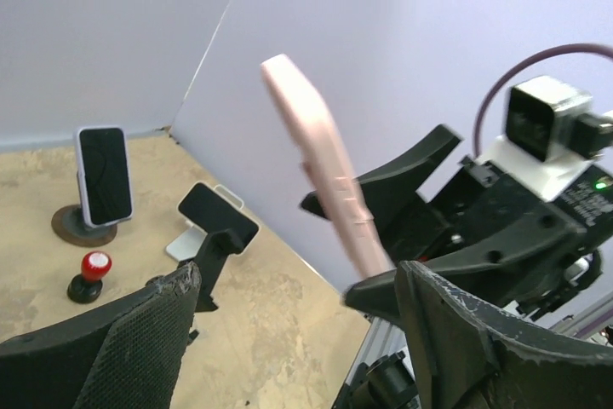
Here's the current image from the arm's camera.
### When the pink-cased phone and the red-capped knob are slid together sideways, which edge of the red-capped knob makes contact, right or left?
A: left
B: right
B: right

### If this photo were flipped vertically, which side would the red-capped knob be on, right or left?
A: left
B: right
A: left

### First claim: the pink-cased phone is not nearer the camera than the red-capped knob. Second claim: the red-capped knob is not nearer the camera than the pink-cased phone. Which is mistaken, the first claim or the second claim?
A: the second claim
B: the first claim
B: the first claim

### Suppose the red-capped knob and the pink-cased phone traded spots. Would the red-capped knob then be farther from the camera than the pink-cased phone?
A: no
B: yes
A: no

### If you convert top-origin pixel y to y-up coordinates using y' = height - y, which has the larger y', the red-capped knob or the pink-cased phone?
A: the red-capped knob
B: the pink-cased phone
B: the pink-cased phone

